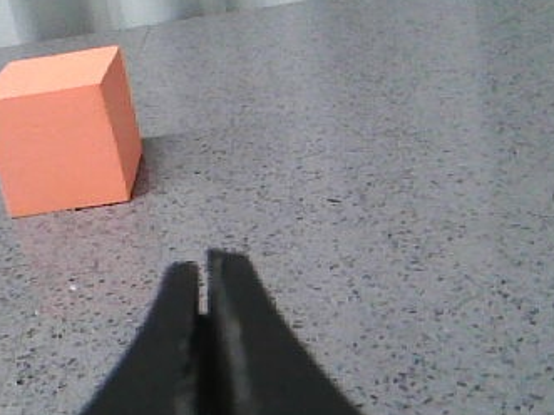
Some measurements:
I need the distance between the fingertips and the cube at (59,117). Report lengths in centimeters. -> 27.6 centimeters
